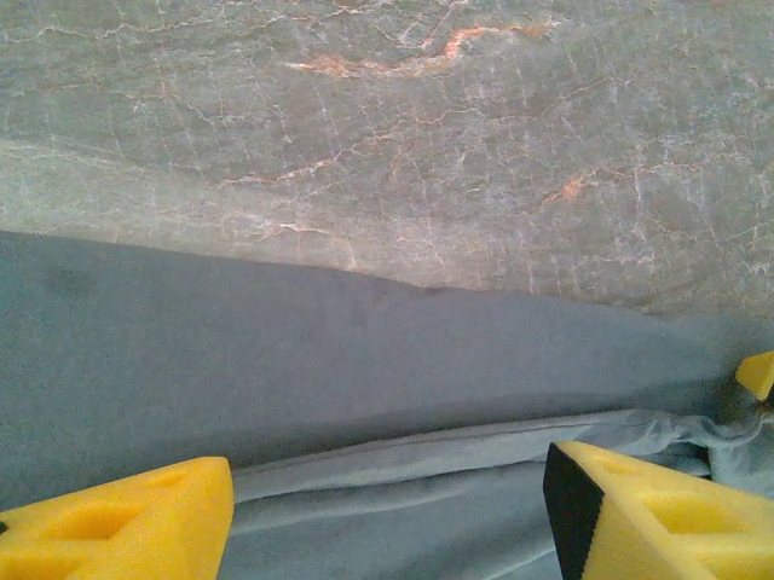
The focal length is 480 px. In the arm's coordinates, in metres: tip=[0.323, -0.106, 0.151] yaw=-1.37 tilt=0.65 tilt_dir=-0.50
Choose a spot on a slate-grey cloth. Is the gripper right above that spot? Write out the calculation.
Slate-grey cloth: pixel (385, 416)
Where the gripper would land: (256, 376)
Gap right in the image ≈ 0.065 m
Gap up in the image ≈ -0.026 m
Image right, in the arm's axes = (cos(yaw), sin(yaw)) = (cos(-1.37), sin(-1.37)) = (0.199, -0.980)
Image up, in the arm's axes = (-sin(yaw), cos(yaw)) = (0.980, 0.199)
Move = gap right × image right + gap up × image up = 0.065 × (0.199, -0.980) + (-0.026) × (0.980, 0.199) = (-0.013, -0.069) m
Goal = tip + move = (0.323, -0.106) + (-0.013, -0.069) = (0.310, -0.175) m
Distance to move = √((-0.013)² + (-0.069)²) = 0.070 m
Lined up (within 0.02 m)? 0.070 ≥ 0.02, so no
